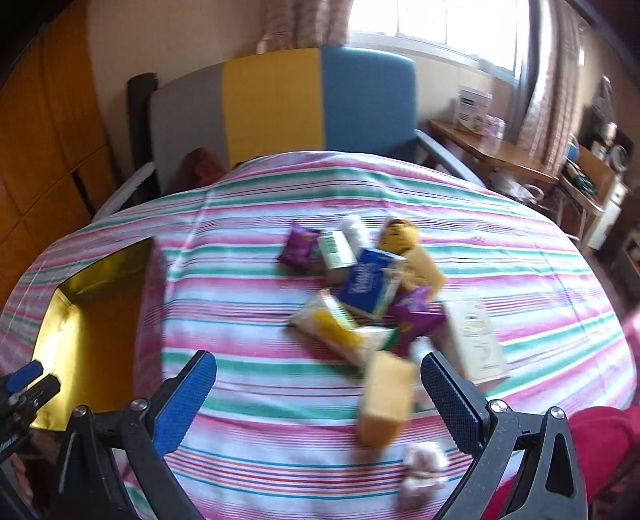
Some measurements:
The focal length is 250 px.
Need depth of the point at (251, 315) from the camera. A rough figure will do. 28 centimeters
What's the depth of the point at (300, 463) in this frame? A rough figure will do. 17 centimeters
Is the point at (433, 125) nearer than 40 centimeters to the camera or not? no
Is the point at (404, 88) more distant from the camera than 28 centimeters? yes
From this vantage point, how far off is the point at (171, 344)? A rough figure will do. 25 centimeters
